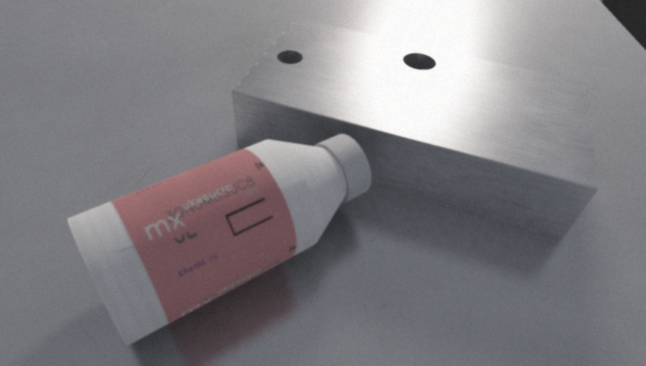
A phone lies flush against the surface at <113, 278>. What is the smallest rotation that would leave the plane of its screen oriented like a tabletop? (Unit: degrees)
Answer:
39
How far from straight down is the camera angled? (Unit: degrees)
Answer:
44
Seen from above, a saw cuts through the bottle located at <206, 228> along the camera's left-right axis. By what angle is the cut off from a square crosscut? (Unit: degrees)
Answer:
51
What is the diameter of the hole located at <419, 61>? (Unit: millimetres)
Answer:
20
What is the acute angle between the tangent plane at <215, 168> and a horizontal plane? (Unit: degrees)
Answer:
17
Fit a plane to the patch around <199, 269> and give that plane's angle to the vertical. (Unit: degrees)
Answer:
25
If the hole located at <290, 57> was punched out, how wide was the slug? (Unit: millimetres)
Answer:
15
